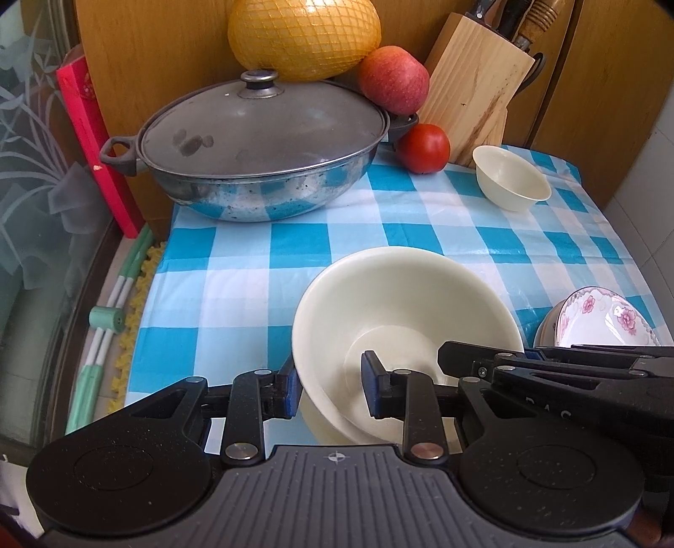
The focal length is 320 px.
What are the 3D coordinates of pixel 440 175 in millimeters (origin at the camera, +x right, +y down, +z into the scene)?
(139, -146, 385)

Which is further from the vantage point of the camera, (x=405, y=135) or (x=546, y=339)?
(x=405, y=135)

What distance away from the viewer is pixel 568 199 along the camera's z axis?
0.407 meters

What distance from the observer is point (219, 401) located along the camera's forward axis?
92 millimetres

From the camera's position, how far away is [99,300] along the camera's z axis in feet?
1.894

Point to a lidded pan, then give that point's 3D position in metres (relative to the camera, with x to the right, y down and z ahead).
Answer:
[261,148], at (-0.059, -0.109, 0.230)

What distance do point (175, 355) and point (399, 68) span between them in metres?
0.338

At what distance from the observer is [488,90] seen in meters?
0.312

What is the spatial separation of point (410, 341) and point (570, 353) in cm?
9.4

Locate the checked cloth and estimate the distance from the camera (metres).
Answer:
(421, 236), 0.310 metres

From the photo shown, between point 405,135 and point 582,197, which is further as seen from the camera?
point 582,197

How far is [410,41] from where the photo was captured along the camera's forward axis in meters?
0.328

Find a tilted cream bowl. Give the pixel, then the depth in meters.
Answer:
(405, 312), 0.184 meters

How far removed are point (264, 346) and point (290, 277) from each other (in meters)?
0.067

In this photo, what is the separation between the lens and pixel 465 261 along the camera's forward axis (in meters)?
0.294

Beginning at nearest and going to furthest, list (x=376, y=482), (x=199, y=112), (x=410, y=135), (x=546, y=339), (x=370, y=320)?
(x=376, y=482), (x=370, y=320), (x=546, y=339), (x=199, y=112), (x=410, y=135)

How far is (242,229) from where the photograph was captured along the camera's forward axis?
29.6 cm

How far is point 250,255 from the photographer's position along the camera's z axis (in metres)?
0.277

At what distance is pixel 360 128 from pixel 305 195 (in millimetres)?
87

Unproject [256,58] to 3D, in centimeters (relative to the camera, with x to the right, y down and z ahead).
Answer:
(-8.0, -22.7, 24.8)
